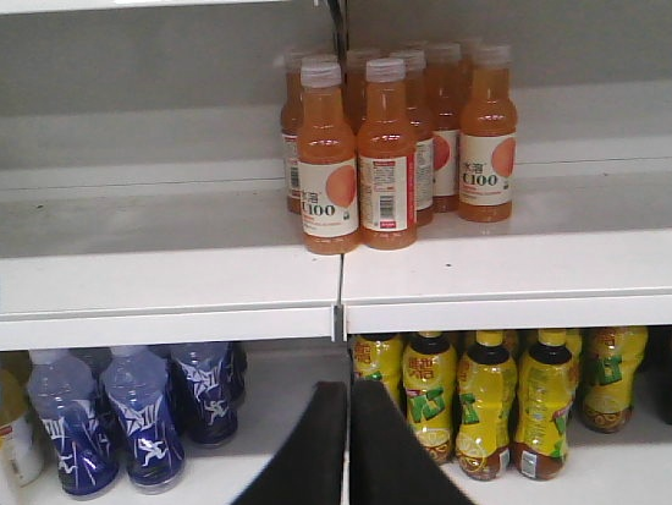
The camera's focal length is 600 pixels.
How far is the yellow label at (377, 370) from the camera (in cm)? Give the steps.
Physical span ≈ 5.8 cm
Opposite edges: (354, 370), (401, 370)
Apparent span = 401 - 354 = 47 px
Depth = focal length × physical span / apparent span = 600 × 5.8 / 47 = 74.0 cm
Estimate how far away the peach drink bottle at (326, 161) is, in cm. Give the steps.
Physical span ≈ 19.7 cm
Opposite edges: (322, 62), (331, 253)
Apparent span = √((331 - 322)² + (253 - 62)²) = 191 px
Depth = focal length × physical span / apparent span = 600 × 19.7 / 191 = 61.9 cm
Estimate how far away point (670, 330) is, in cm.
82.0
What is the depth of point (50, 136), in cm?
85.8
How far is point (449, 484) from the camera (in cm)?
8.2
